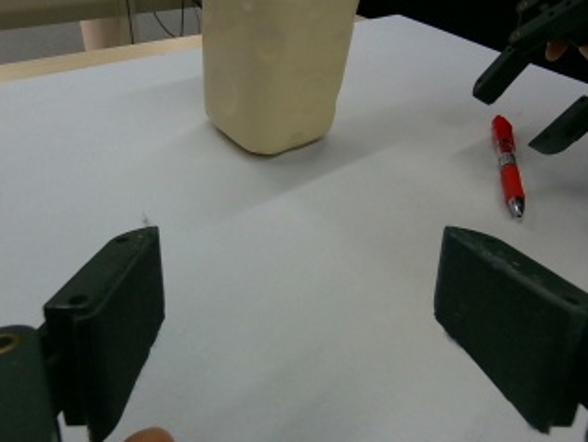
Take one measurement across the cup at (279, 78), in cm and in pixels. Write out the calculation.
Physical size: about 9.8 cm
Opposite edges: (204, 78), (342, 78)
Size in pixels = 342 - 204 = 138 px
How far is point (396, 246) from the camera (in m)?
0.247
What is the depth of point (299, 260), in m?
0.232
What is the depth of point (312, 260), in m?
0.233
